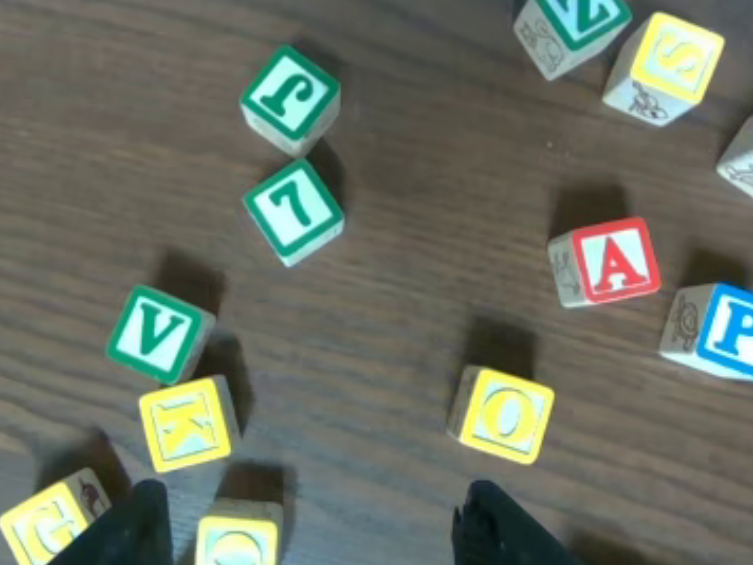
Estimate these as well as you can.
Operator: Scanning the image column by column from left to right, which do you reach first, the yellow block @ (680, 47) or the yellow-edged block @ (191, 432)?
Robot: the yellow-edged block
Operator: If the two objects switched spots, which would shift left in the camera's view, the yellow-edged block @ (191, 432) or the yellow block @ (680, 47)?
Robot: the yellow block
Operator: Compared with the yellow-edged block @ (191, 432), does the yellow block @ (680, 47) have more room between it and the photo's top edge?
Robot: no
